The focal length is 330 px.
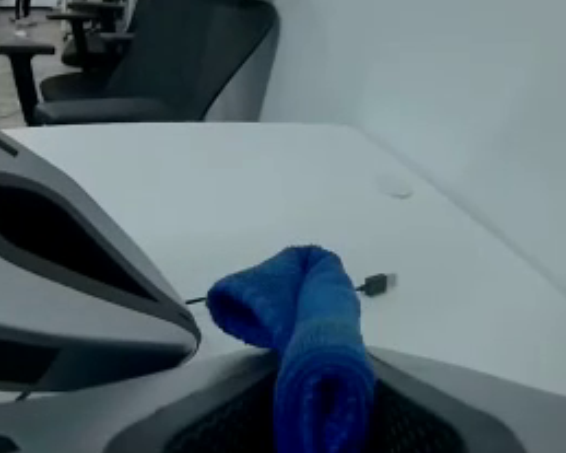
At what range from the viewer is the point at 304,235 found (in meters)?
0.315

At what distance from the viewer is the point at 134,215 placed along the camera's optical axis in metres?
0.289

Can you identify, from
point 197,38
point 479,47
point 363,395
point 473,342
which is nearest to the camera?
point 363,395

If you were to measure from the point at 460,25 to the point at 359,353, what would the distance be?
472 millimetres

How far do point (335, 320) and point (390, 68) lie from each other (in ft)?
1.670

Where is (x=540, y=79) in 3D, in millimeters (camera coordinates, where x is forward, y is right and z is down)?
(291, 300, -165)

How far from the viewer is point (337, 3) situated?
55.6cm

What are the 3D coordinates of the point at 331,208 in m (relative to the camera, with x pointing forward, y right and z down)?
(0.358, 0.052, -0.018)

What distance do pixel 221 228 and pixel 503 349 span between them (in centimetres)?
26.9

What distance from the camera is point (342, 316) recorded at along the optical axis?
10.1 cm

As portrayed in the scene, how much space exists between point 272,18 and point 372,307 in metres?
0.772

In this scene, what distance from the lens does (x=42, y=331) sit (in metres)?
0.075

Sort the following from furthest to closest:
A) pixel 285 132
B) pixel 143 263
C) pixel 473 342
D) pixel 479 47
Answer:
pixel 285 132, pixel 479 47, pixel 473 342, pixel 143 263

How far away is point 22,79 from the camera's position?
30.51 inches

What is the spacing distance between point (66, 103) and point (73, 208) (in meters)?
0.485

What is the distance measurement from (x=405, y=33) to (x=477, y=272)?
1.244 ft

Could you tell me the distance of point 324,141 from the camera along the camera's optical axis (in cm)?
50.0

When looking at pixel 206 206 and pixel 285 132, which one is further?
pixel 285 132

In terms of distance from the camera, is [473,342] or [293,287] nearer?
[293,287]

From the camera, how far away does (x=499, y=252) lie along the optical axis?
0.352 meters

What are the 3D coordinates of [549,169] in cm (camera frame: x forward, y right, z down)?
(30.8, 31.0, -5.8)

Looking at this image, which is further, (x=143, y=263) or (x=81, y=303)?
(x=143, y=263)

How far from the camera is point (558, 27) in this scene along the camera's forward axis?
0.254 meters
